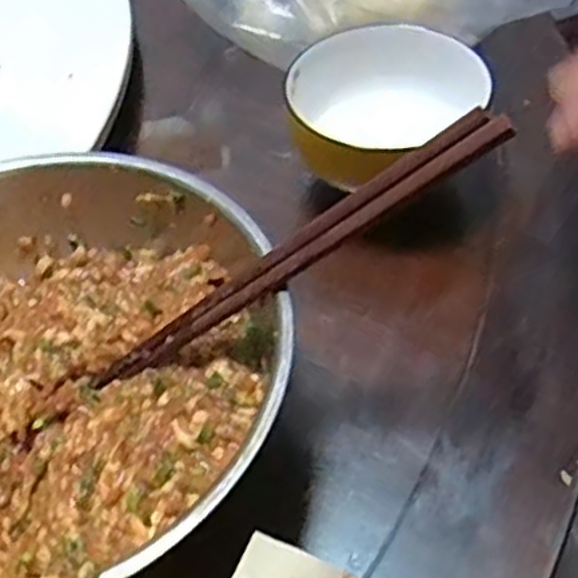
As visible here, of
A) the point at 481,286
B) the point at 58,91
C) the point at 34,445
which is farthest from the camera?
the point at 58,91

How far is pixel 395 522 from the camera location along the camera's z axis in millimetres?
369

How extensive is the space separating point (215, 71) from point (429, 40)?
21.6 cm

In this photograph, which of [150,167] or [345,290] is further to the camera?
[345,290]

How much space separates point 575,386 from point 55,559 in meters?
0.256

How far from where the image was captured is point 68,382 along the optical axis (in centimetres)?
38.0

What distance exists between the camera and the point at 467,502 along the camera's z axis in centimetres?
36.9

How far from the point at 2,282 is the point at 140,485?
0.151 metres

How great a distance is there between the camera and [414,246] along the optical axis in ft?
1.539

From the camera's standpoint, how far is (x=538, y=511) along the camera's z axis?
0.366 metres

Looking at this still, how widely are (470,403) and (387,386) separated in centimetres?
4.1

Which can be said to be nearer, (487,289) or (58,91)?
(487,289)

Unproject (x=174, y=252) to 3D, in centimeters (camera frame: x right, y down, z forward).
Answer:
(-6.0, -1.9, 41.7)

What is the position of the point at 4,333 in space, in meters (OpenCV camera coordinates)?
(-0.140, 0.021, 0.388)

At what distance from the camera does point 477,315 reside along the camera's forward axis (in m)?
0.432

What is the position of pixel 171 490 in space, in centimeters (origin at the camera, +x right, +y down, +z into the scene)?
(-4.8, 8.1, 33.0)

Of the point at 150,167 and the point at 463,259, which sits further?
the point at 463,259

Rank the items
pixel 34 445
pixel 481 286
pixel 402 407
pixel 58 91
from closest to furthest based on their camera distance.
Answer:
1. pixel 34 445
2. pixel 402 407
3. pixel 481 286
4. pixel 58 91

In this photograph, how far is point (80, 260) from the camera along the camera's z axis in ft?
1.405

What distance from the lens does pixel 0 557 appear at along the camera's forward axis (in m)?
0.330

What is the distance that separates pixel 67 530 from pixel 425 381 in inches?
7.30

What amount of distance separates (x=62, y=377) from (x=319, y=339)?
0.442ft

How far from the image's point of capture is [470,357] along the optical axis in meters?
0.416
